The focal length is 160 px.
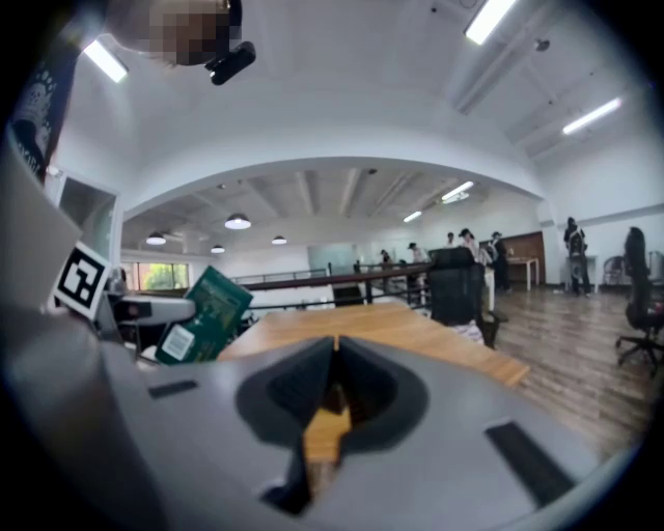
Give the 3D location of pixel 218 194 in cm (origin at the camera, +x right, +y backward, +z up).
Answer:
(-363.2, -393.1, 206.7)

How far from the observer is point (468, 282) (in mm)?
1059

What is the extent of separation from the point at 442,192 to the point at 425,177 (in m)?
0.988

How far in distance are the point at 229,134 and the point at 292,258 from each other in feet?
16.252

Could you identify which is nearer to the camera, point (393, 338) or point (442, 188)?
point (393, 338)

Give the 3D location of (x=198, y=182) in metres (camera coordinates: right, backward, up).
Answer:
(-1.541, -1.301, 0.891)

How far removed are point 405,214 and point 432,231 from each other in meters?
1.299

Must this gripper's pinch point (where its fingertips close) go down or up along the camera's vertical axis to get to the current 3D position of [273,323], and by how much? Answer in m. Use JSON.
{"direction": "down", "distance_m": 0.338}

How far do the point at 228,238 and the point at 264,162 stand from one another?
19.745 ft

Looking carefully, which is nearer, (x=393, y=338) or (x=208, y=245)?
(x=393, y=338)

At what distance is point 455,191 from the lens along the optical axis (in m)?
3.422

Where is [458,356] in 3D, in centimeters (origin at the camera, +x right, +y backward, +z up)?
(39.9, -38.8, -31.2)

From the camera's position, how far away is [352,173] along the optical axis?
402.6 cm

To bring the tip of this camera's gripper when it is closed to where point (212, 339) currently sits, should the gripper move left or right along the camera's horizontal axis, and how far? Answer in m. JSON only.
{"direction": "left", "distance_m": 0.192}

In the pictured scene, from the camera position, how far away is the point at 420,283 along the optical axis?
119.82 inches

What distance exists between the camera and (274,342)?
0.647 m

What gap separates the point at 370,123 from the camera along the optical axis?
1.453m

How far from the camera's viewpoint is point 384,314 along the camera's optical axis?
0.915 meters

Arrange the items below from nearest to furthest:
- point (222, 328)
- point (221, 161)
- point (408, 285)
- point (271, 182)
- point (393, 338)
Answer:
point (222, 328)
point (393, 338)
point (221, 161)
point (408, 285)
point (271, 182)

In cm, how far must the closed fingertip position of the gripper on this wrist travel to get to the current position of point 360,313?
93.8

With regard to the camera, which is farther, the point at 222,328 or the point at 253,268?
the point at 253,268

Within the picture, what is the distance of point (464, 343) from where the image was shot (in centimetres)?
44.1

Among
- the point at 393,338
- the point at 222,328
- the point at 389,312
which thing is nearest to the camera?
the point at 222,328

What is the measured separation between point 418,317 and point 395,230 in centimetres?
557.0

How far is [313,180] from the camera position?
14.550ft

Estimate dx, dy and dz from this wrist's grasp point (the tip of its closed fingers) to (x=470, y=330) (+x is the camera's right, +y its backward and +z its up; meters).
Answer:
(1.041, -0.818, -0.479)

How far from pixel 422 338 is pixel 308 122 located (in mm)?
2158
